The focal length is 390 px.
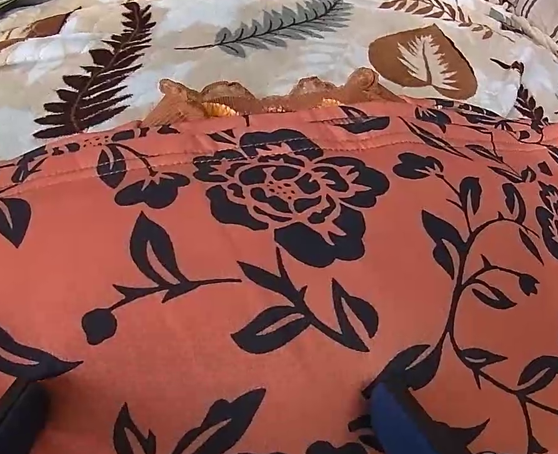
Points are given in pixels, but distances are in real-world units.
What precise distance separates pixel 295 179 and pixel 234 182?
2.5 cm

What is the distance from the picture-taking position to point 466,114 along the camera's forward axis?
0.236m

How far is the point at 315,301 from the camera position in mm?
122

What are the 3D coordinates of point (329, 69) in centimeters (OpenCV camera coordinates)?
(4.3, -12.3, 28.2)

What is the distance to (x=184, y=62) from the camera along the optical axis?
0.262m

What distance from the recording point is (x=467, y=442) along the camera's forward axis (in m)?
0.095

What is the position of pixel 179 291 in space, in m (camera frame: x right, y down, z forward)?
(-0.031, 0.020, 0.116)

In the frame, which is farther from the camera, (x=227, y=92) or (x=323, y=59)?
(x=323, y=59)

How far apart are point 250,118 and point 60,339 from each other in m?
0.136

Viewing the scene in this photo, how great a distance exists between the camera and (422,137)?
0.194m

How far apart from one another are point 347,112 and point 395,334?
127 millimetres

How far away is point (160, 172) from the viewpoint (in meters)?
0.152

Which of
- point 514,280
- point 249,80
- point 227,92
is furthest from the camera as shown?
point 249,80

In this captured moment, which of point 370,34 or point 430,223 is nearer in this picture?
point 430,223

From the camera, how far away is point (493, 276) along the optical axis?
14.2 cm

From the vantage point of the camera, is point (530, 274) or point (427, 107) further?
point (427, 107)

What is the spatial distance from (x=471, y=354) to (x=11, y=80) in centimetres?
34.2

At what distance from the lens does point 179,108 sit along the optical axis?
18.9cm

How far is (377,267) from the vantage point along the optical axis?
134mm

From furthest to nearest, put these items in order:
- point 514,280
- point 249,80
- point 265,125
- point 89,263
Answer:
point 249,80 > point 265,125 > point 514,280 > point 89,263

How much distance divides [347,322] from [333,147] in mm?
88

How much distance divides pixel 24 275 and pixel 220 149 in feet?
0.319

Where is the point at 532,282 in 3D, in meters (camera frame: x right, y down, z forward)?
(0.116, 0.020, 0.145)
